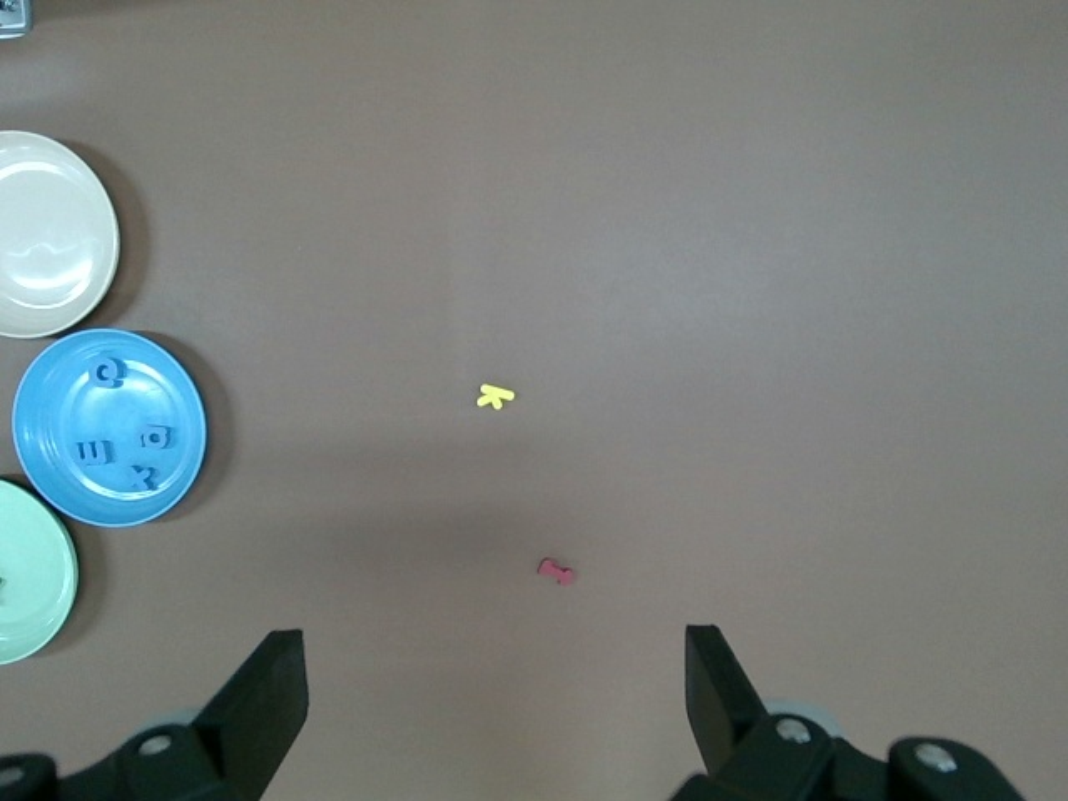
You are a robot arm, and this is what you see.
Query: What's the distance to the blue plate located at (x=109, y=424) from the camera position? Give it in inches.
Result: roughly 26in
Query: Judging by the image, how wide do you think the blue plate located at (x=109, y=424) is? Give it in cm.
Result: roughly 20cm
